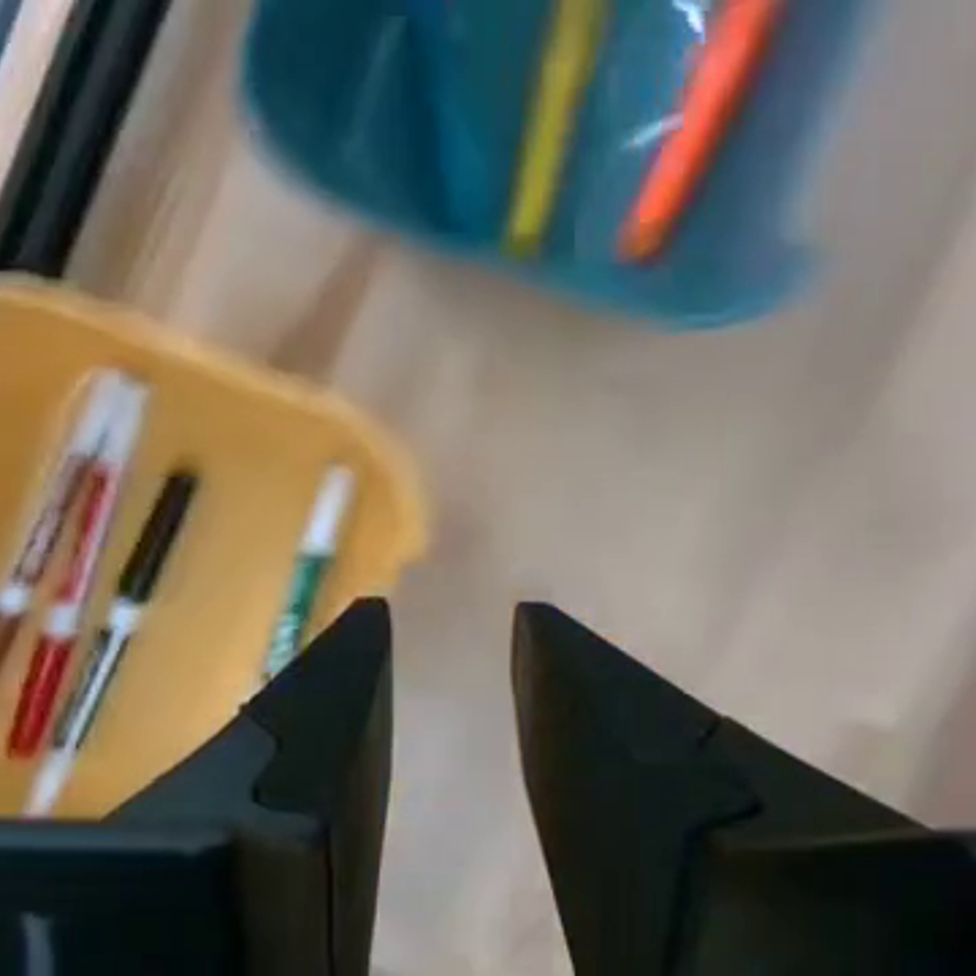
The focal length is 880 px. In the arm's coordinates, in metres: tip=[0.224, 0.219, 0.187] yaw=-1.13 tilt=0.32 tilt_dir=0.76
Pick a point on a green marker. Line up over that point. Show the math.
Green marker: at (315, 551)
Spot straight below the gripper: (475, 528)
Offset right in the picture ≈ -0.053 m
Offset up in the picture ≈ -0.007 m
Picture right, in the arm's axes = (cos(yaw), sin(yaw)) = (cos(-1.13), sin(-1.13)) = (0.427, -0.904)
Picture up, in the arm's axes = (-sin(yaw), cos(yaw)) = (0.904, 0.427)
Move = offset right × picture right + offset up × picture up = -0.053 × (0.427, -0.904) + (-0.007) × (0.904, 0.427) = (-0.029, 0.045) m
Target = tip + move = (0.224, 0.219) + (-0.029, 0.045) = (0.195, 0.264) m
Length of the move = √((-0.029)² + 0.045²) = 0.054 m
Lined up before moving (within 0.02 m)? 0.054 ≥ 0.02, so no
